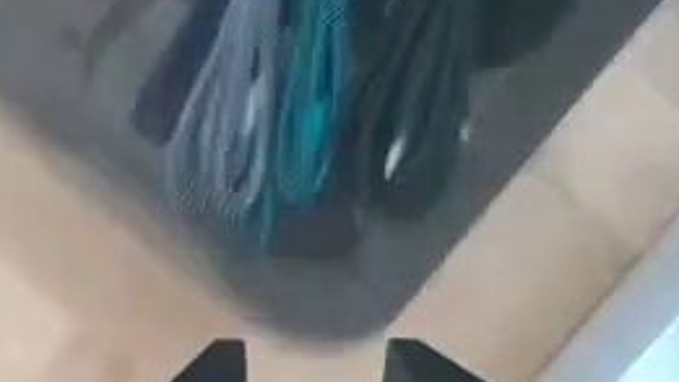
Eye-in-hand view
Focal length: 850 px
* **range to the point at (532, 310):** 30.1 centimeters
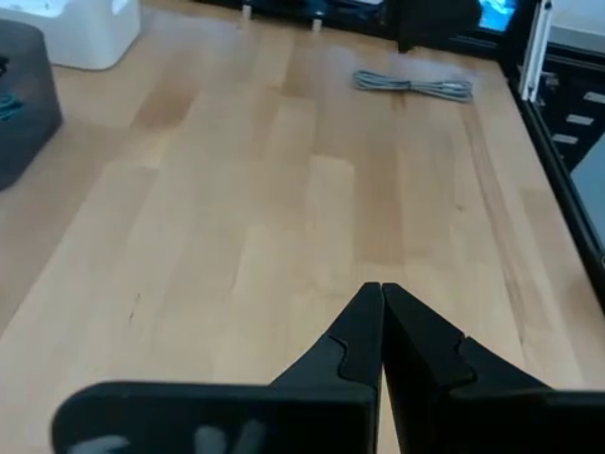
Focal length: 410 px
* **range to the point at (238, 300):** 31.6 centimeters
